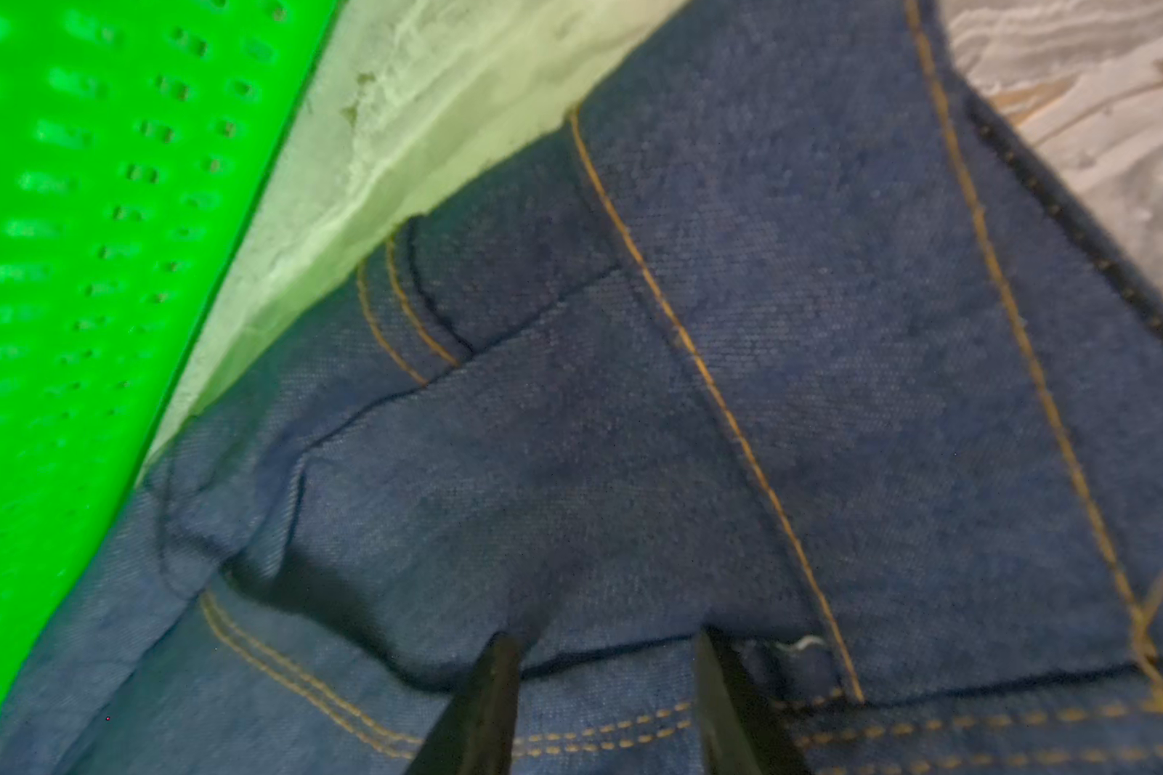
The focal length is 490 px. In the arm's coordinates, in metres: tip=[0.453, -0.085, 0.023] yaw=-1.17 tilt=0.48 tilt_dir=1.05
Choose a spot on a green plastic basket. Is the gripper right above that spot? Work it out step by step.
Green plastic basket: at (58, 253)
Spot straight below the gripper: (602, 657)
Error right in the image ~ -0.085 m
Error up in the image ~ 0.071 m
Image right, in the arm's axes = (cos(yaw), sin(yaw)) = (cos(-1.17), sin(-1.17)) = (0.390, -0.921)
Image up, in the arm's axes = (-sin(yaw), cos(yaw)) = (0.921, 0.390)
Move = error right * image right + error up * image up = -0.085 * (0.390, -0.921) + 0.071 * (0.921, 0.390) = (0.032, 0.106) m
Target = tip + move = (0.453, -0.085) + (0.032, 0.106) = (0.485, 0.021) m
Length of the move = sqrt(0.032**2 + 0.106**2) = 0.111 m
Lined up (within 0.02 m)? 0.111 >= 0.02, so no
